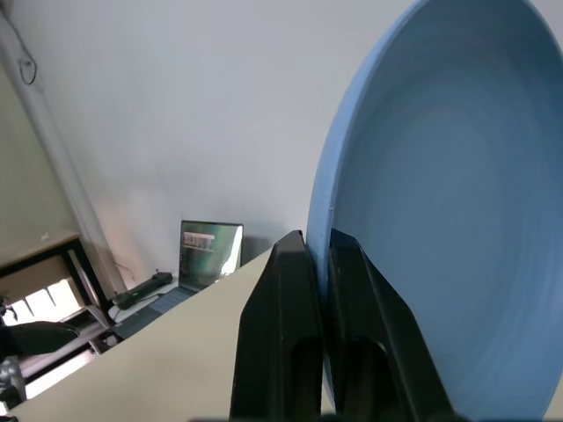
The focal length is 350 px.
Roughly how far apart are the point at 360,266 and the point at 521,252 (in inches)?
5.88

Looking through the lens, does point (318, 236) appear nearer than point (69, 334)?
Yes

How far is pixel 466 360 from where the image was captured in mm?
159

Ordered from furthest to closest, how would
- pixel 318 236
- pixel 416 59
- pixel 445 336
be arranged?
pixel 445 336 > pixel 416 59 > pixel 318 236

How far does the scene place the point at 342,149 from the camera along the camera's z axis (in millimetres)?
78

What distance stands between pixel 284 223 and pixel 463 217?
71.1 cm

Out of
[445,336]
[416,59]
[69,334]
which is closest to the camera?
[416,59]

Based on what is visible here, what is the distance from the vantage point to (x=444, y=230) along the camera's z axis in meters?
0.151

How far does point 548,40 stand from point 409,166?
0.078 metres

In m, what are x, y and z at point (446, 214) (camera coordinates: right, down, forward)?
(0.073, 0.001, 0.150)

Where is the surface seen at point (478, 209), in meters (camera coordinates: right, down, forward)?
(0.094, -0.001, 0.162)

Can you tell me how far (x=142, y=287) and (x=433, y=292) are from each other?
111.1 centimetres

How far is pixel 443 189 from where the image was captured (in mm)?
147

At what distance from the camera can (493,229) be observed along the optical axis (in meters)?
0.169

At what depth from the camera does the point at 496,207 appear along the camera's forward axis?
169 mm

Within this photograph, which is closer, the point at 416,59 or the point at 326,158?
the point at 326,158

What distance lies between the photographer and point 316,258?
79 mm

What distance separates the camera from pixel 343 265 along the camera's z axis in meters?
0.073

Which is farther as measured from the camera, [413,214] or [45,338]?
[45,338]

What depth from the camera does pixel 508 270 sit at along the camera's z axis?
6.90 inches

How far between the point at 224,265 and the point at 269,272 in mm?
900

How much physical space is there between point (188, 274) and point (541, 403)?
100.7 cm

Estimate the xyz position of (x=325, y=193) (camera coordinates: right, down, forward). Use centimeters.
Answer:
(1.1, -0.4, 7.9)
